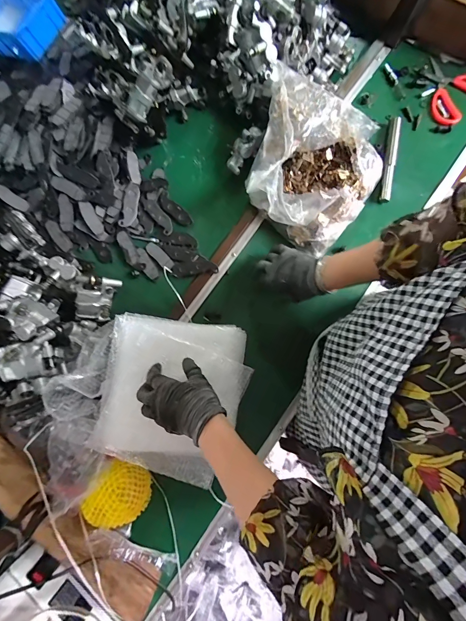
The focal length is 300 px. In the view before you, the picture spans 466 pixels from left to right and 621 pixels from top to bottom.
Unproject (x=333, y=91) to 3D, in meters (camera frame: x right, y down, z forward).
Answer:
(0.218, -0.480, 0.635)

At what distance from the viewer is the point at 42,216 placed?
62.8 centimetres

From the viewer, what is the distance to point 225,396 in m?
0.504

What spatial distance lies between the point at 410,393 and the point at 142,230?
21.93 inches

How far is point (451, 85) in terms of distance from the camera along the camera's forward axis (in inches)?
24.48

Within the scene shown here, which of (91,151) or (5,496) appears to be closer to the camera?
(5,496)

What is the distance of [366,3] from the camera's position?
0.665 metres

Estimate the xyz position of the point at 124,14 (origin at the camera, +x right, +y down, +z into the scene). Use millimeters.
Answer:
(-198, -543, 530)

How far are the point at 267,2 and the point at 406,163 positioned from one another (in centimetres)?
41.0

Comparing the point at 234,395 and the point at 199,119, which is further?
the point at 199,119

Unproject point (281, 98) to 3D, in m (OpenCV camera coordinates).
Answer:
(0.086, -0.375, 0.516)

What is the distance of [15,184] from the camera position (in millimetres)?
625

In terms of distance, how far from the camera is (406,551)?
0.564 ft

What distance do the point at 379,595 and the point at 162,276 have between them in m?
0.533

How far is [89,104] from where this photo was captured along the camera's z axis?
24.17 inches

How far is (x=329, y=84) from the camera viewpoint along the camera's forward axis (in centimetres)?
62.5

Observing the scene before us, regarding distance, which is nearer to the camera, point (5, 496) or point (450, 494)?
point (450, 494)

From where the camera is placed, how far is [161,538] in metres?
0.561

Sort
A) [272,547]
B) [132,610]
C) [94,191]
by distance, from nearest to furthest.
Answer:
[272,547] < [132,610] < [94,191]

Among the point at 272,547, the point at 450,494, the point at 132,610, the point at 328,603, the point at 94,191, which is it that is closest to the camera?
the point at 450,494

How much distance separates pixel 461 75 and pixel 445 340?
0.736 m

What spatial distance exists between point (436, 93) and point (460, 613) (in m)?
0.828

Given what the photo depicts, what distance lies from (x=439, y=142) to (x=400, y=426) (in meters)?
0.662
